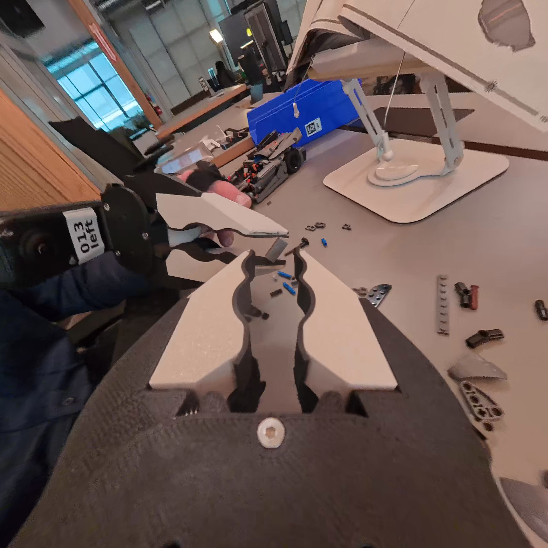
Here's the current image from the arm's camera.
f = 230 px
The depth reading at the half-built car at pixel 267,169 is 482 mm.
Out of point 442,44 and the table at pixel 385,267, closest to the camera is point 442,44.
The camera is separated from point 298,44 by 398 mm.
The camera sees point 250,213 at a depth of 159 mm.
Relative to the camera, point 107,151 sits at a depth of 1343 mm.
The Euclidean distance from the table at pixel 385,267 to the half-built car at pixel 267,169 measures 337 mm.
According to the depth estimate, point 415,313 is 215 mm from the camera.
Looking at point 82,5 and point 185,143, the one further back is point 82,5.
